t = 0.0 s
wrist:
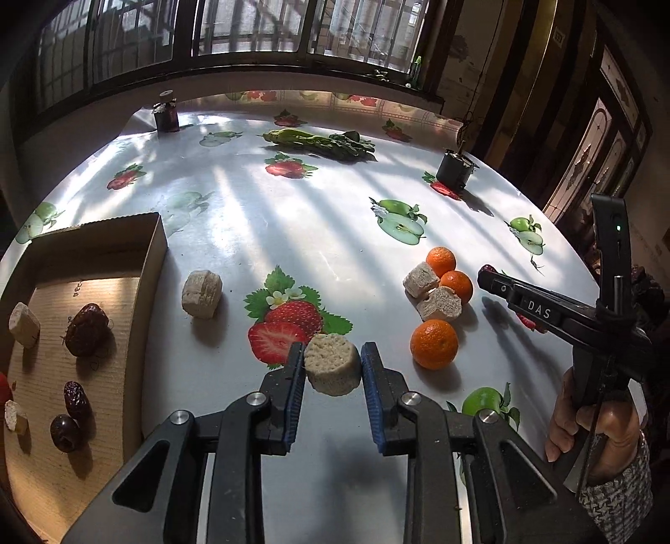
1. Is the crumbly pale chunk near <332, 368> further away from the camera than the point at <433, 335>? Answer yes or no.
no
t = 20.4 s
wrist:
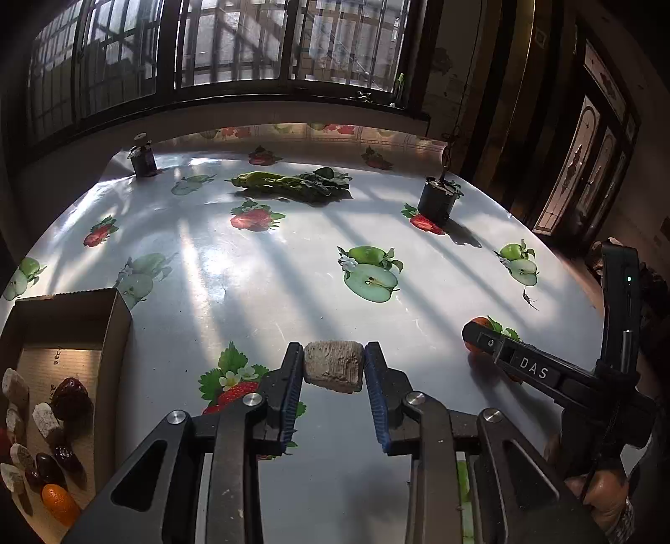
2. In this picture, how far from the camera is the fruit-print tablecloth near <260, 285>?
approximately 24.7 cm
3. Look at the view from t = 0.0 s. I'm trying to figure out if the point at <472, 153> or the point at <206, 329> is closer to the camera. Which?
the point at <206, 329>
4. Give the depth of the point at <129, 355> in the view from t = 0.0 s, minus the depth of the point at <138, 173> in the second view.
-31.9 cm
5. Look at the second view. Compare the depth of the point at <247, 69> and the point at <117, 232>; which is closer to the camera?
the point at <117, 232>
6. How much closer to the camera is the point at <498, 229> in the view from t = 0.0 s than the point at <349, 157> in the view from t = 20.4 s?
20.9 cm
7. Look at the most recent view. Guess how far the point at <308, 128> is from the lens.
approximately 52.9 cm
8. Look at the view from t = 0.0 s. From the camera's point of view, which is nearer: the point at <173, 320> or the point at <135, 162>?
the point at <173, 320>
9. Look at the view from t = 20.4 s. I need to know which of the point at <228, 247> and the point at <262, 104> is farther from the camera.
the point at <262, 104>
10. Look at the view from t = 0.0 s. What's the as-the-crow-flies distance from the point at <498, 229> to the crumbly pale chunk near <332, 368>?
approximately 38.2 cm
